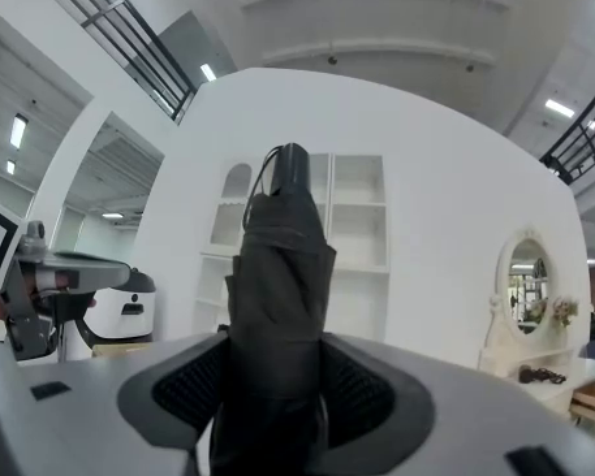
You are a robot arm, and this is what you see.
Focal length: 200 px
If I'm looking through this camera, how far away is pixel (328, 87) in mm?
around 1578 millimeters

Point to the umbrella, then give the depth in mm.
(281, 255), 104 millimeters

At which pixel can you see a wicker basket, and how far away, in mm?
I don't see a wicker basket.

